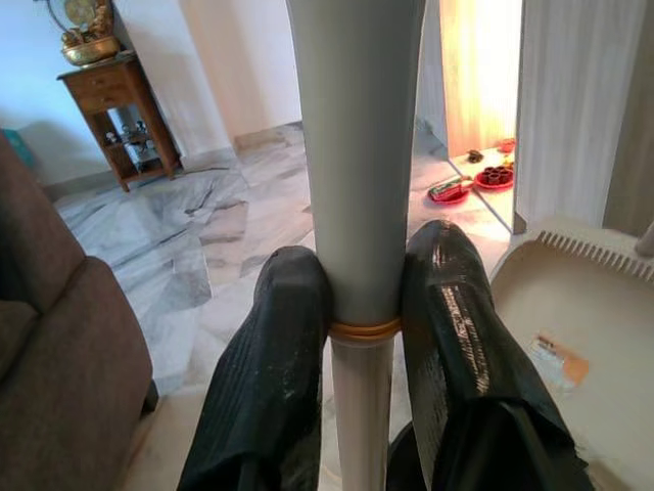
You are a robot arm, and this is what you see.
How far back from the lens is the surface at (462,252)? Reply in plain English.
From where the picture was taken, the surface at (462,252) is about 9.1 cm away.
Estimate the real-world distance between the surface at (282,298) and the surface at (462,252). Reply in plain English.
The segment joining the surface at (282,298) and the surface at (462,252) has a length of 4.1 cm.
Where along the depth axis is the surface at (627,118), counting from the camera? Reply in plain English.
The z-distance from the camera to the surface at (627,118) is 78.3 cm.
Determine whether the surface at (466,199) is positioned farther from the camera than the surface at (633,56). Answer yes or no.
yes
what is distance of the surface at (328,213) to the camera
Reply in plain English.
Measured from the camera, the surface at (328,213) is 8.5 cm away.
